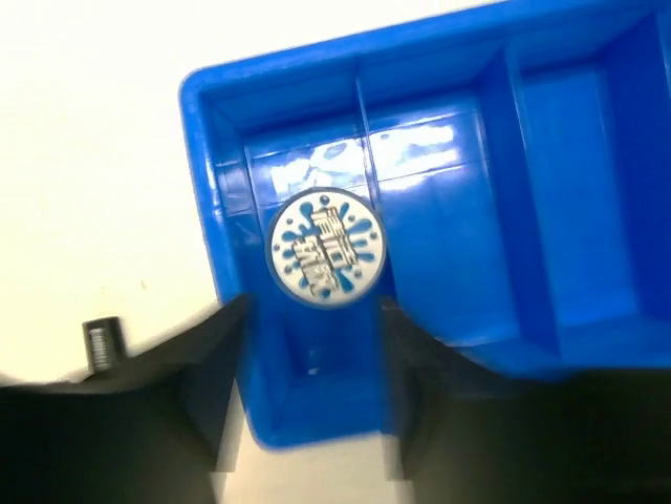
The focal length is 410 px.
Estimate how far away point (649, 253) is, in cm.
25.7
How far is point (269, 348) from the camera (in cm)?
24.5
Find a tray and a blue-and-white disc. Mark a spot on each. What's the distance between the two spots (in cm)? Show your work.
Tray: pixel (587, 210), depth ≈ 27.5 cm
Blue-and-white disc: pixel (327, 249), depth ≈ 21.5 cm
Offset across the image ≈ 17.7 cm
Depth offset = 27.5 - 21.5 = 6.0 cm
Straight-line distance = sqrt(offset across the image^2 + depth offset^2) = sqrt(17.7^2 + 6.0^2) = 18.7 cm
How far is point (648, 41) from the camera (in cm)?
22.7
